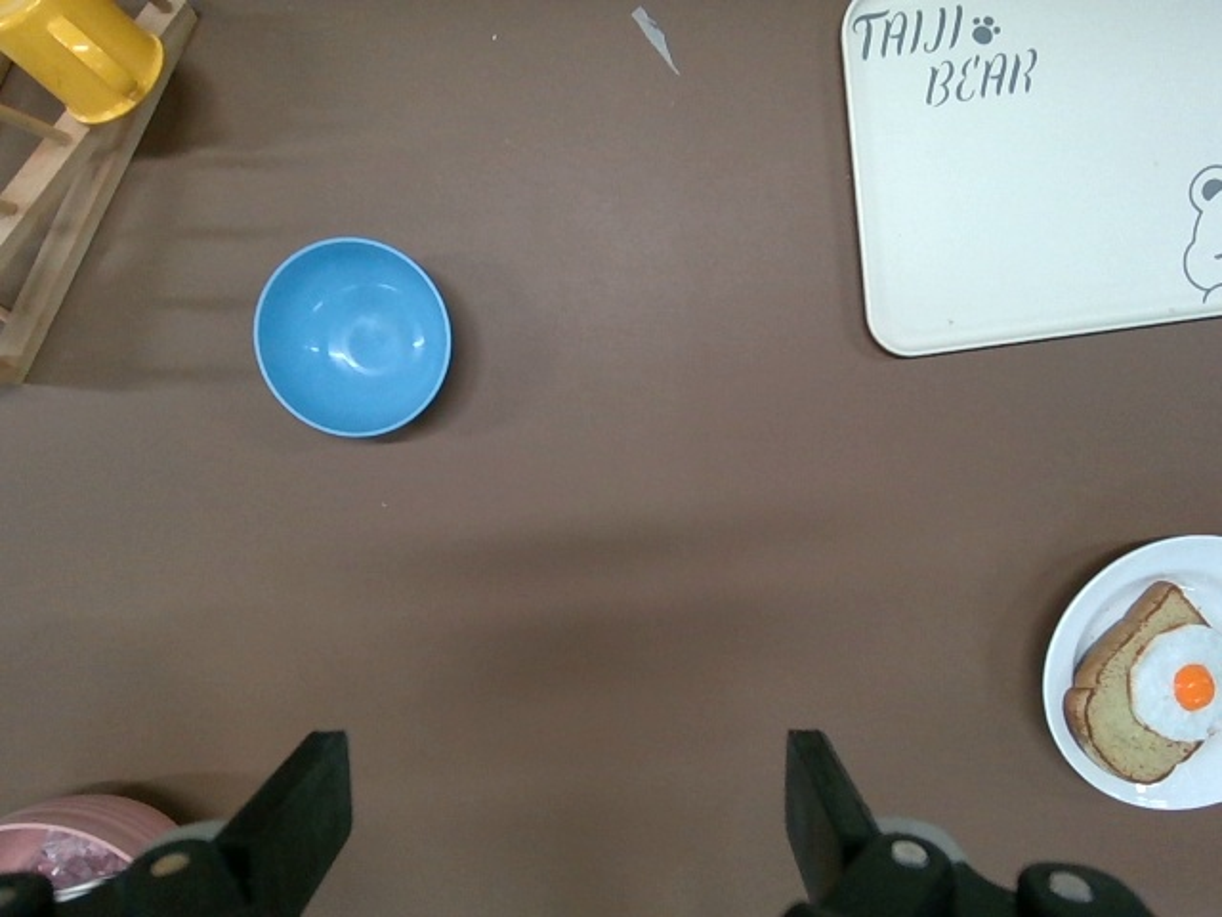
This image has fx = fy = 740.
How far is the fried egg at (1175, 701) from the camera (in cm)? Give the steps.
True size ≈ 8.5 cm
Edges: (1175, 629), (1175, 740)
Apparent size = 740 − 629 = 111 px
Distance from the camera = focal length × true size / apparent size = 740 × 8.5 / 111 = 56.7 cm
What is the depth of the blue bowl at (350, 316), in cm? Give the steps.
True size ≈ 13.8 cm
Edges: (280, 265), (423, 408)
Apparent size = √((423 − 280)² + (408 − 265)²) = 202 px
Distance from the camera = focal length × true size / apparent size = 740 × 13.8 / 202 = 50.6 cm
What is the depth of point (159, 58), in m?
0.482
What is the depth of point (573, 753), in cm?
59.6
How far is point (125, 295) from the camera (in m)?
0.553
